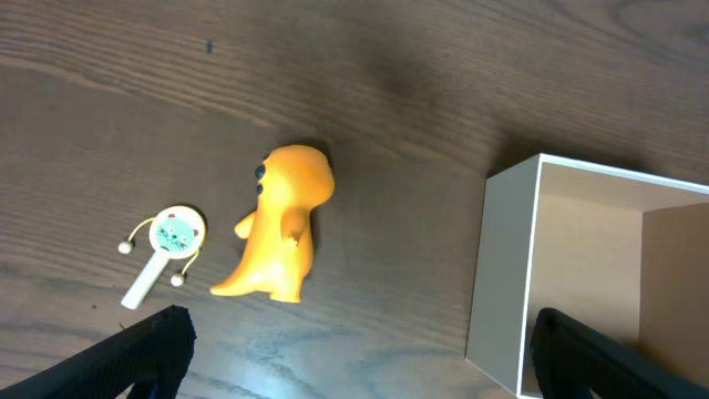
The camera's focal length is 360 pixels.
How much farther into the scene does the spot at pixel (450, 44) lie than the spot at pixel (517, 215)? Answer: 10.6 cm
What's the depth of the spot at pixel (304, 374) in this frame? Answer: 33.9 cm
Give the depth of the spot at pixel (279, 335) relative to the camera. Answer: 34.3 cm
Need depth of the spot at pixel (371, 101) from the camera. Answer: 38.7 cm
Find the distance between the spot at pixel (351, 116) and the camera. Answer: 38.2 cm
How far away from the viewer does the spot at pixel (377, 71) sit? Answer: 39.3 cm
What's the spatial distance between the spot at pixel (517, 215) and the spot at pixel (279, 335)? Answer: 24.2 cm
